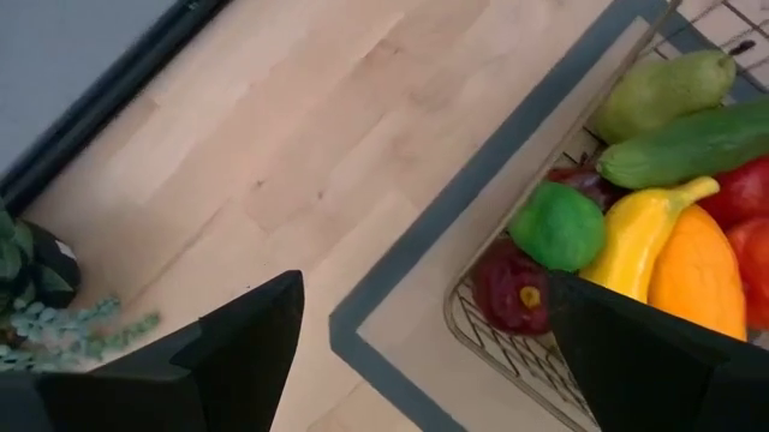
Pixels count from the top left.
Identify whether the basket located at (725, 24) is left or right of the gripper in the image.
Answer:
Right.
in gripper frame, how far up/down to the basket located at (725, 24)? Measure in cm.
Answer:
Up: 10.2 cm.
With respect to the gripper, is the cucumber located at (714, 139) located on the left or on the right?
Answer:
Right.
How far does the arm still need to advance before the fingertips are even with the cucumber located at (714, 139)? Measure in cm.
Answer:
14.6 cm.
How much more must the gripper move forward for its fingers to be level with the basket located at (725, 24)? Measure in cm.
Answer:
28.6 cm.
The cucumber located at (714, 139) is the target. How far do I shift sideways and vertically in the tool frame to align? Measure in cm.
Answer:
Right: 19.2 cm and up: 2.1 cm.
